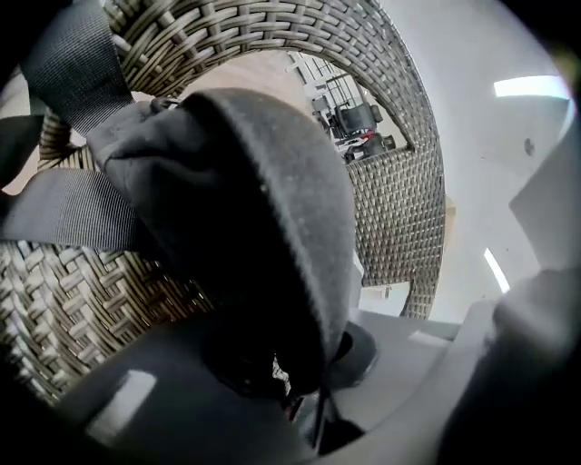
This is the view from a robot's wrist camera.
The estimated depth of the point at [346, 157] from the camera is 2.11 meters.
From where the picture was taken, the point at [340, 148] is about 2.65 meters away.
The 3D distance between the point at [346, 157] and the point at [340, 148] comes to 0.79 meters.
